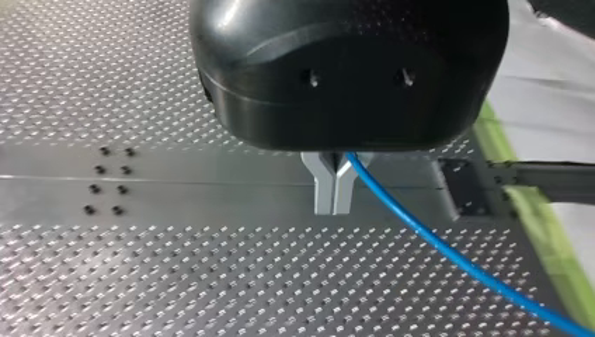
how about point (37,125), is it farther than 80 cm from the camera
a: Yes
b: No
b: No
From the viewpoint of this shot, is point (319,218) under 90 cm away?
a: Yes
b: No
a: Yes
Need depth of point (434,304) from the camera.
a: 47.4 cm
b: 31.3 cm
a: 47.4 cm
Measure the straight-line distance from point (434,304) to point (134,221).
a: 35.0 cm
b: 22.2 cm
a: 35.0 cm
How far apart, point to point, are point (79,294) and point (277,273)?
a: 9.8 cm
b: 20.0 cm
b: 20.0 cm
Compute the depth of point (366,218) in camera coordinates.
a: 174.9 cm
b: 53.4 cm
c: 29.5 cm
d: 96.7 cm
b: 53.4 cm
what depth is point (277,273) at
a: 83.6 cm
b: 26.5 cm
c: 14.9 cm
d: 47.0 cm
d: 47.0 cm
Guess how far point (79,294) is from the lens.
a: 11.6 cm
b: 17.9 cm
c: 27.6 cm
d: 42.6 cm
d: 42.6 cm
